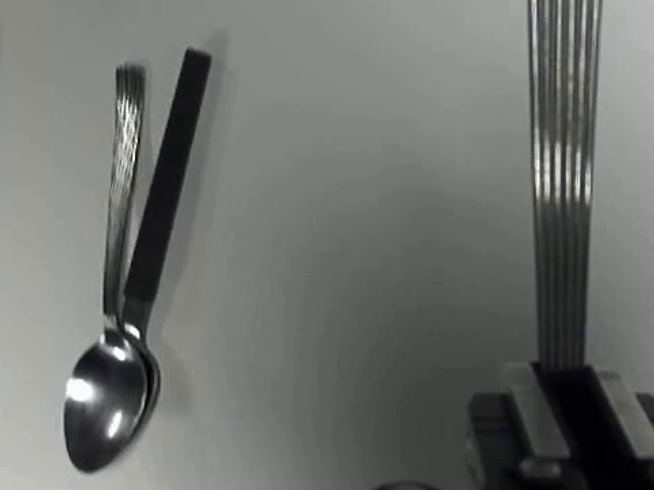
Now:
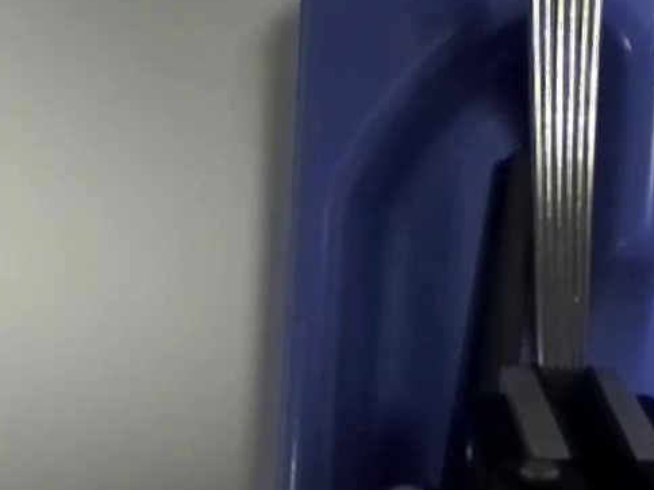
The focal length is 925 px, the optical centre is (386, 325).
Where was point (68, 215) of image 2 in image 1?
out of view
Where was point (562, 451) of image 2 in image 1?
on the gripper
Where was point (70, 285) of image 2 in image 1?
out of view
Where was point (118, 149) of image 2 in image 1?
out of view
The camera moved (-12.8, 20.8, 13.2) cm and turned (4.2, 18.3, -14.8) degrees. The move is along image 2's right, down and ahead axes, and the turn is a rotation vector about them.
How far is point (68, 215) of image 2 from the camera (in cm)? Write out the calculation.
In image 1: out of view, so can't triangulate
Estimated depth ≈ 24.2 cm
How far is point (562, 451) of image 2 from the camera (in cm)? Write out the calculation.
In image 1: it moves with the camera, so can't triangulate
Estimated depth ≈ 13.3 cm
